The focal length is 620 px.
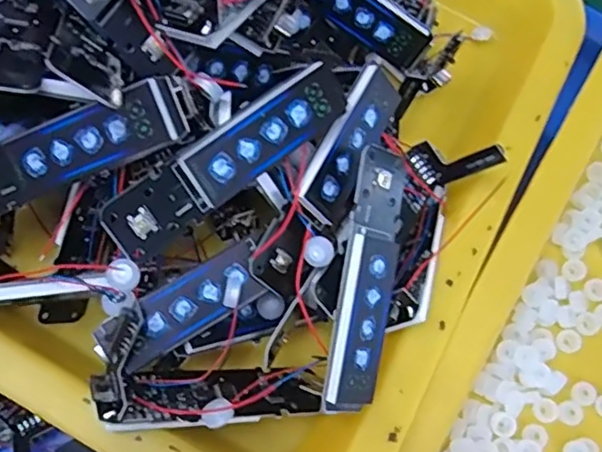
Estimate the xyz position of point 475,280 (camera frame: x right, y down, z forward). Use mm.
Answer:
(59, 19, 210)

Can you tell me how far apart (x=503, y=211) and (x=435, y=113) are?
2.82 inches

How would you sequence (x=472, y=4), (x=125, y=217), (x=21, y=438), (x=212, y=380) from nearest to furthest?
(x=125, y=217), (x=212, y=380), (x=21, y=438), (x=472, y=4)

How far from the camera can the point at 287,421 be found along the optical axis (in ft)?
0.672

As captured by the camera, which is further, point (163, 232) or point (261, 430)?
point (261, 430)

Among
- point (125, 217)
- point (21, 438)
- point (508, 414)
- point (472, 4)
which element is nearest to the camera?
point (125, 217)

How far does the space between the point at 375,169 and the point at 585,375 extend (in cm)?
11.9

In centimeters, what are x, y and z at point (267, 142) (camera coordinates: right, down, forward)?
(-1.0, -2.3, 17.5)

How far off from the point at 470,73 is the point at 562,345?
0.127 meters

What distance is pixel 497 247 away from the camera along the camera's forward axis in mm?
215

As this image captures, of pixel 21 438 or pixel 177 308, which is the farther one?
pixel 21 438

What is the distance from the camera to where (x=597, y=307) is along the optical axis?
0.240 metres

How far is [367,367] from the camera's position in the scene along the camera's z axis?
18.2cm

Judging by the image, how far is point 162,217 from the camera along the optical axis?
171mm

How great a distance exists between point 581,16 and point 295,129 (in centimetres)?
15.8

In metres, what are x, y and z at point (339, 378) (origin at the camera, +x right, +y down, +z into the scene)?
(0.011, 0.043, 0.175)

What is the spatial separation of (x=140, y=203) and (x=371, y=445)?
9.8cm

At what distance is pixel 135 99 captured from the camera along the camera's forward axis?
6.29 inches

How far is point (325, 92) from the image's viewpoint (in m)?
0.181

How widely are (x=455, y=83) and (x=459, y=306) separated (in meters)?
0.122

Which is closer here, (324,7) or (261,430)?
(261,430)

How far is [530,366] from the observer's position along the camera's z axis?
0.728 feet

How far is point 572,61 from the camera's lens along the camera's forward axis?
25.4cm
